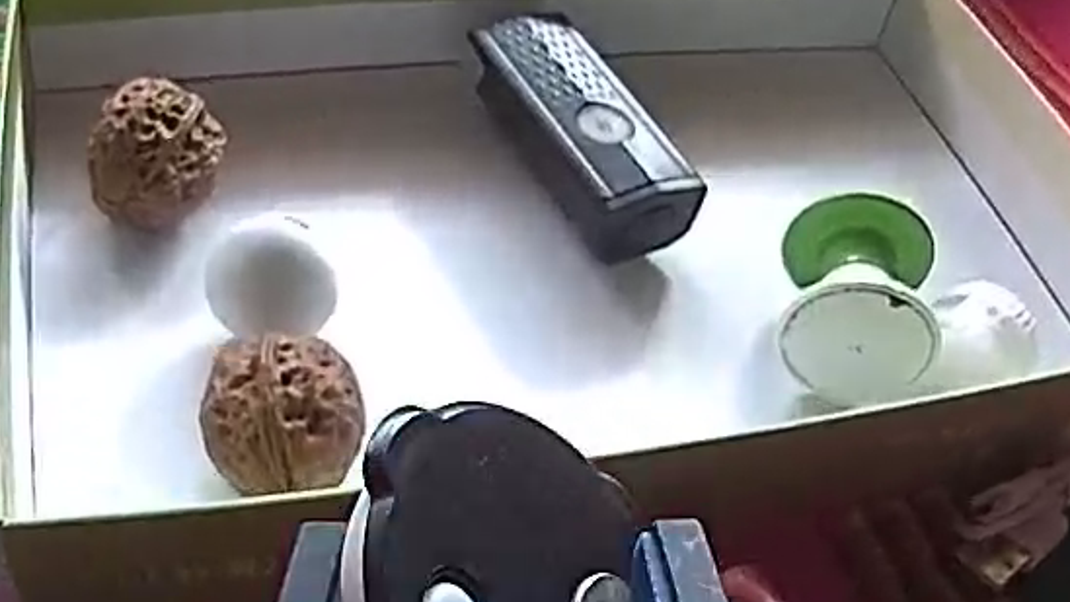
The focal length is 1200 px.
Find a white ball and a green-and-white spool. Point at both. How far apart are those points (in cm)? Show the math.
White ball: at (271, 271), depth ~ 22.0 cm
Green-and-white spool: at (856, 293), depth ~ 22.3 cm
Gap across the image ~ 11.1 cm
Depth gap = 22.3 - 22.0 = 0.3 cm
Straight-line distance = sqrt(gap across the image**2 + depth gap**2) = sqrt(11.1**2 + 0.3**2) = 11.1 cm
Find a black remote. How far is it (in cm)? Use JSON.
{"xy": [591, 139], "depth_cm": 25.7}
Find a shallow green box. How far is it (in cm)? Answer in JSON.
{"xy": [106, 556], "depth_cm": 16.9}
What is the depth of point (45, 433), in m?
0.210
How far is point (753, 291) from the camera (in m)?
0.264
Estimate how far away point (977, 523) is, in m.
0.215
